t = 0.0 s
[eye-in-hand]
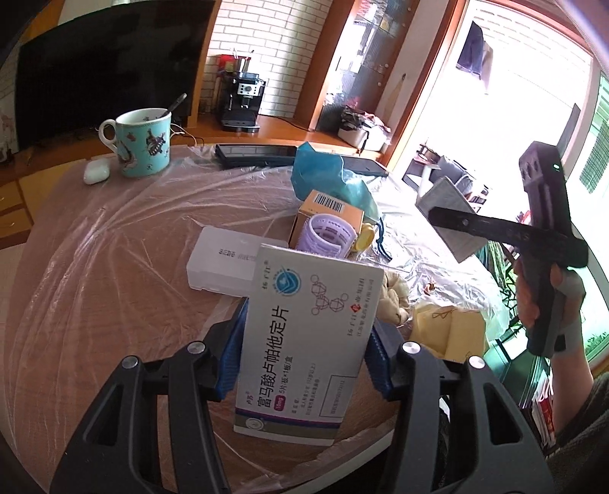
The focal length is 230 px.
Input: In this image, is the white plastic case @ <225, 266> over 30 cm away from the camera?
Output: no
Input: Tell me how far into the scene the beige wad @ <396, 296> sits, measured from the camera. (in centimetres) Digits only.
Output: 19.3
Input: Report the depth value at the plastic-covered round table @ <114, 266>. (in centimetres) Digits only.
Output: 16.2
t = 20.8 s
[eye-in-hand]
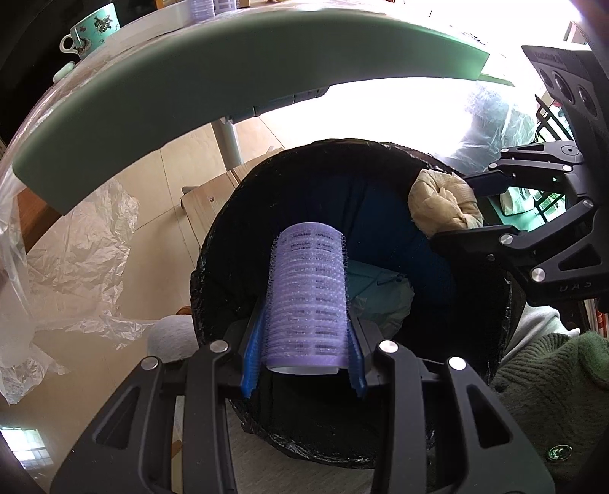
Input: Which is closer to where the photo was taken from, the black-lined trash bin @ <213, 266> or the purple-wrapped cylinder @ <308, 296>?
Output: purple-wrapped cylinder
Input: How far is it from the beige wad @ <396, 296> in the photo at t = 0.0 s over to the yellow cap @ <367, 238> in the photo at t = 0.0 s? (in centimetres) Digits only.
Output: 9.0
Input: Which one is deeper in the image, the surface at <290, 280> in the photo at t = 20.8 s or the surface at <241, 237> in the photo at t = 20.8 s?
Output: surface at <241, 237> in the photo at t = 20.8 s
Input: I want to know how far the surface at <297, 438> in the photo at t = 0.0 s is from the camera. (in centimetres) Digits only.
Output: 8.5
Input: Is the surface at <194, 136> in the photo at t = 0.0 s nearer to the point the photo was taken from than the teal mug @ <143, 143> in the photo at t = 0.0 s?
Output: no
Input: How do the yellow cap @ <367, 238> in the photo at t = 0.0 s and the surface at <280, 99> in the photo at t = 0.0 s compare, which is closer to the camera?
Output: yellow cap @ <367, 238> in the photo at t = 0.0 s
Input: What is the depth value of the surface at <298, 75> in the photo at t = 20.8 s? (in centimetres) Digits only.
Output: 7.4
